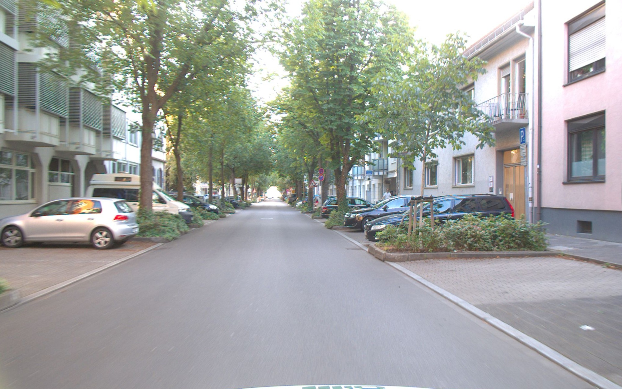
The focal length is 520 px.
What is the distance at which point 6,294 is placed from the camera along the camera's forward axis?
24.8 feet

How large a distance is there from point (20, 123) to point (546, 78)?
19655mm

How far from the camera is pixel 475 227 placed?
44.2 ft

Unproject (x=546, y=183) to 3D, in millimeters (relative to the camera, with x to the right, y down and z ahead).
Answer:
(7951, -241, 18062)

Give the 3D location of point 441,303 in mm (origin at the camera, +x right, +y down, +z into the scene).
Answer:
(1908, 1623, 7956)

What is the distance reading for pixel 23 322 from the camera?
670cm

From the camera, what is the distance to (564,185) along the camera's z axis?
55.6 ft

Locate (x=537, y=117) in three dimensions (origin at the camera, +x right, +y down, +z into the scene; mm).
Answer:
(7904, -2507, 18674)

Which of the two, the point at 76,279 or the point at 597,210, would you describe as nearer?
the point at 76,279

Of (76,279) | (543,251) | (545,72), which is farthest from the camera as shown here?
(545,72)

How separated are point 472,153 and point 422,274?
1578cm

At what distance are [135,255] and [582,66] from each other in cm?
1441

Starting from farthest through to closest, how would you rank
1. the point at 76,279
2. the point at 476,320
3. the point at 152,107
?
1. the point at 152,107
2. the point at 76,279
3. the point at 476,320

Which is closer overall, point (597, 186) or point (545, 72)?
point (597, 186)

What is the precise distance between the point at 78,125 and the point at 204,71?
8205 millimetres

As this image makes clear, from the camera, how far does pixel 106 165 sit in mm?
32690

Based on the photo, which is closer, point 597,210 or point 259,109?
point 597,210

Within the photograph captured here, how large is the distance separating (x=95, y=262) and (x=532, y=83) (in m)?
15.7

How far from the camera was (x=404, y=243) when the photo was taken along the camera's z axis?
14854 millimetres

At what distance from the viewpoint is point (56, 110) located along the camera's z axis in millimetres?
22346

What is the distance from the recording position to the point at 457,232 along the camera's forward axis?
1341 centimetres

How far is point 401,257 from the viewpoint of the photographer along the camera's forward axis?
1269cm

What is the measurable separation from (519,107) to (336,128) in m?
7.68
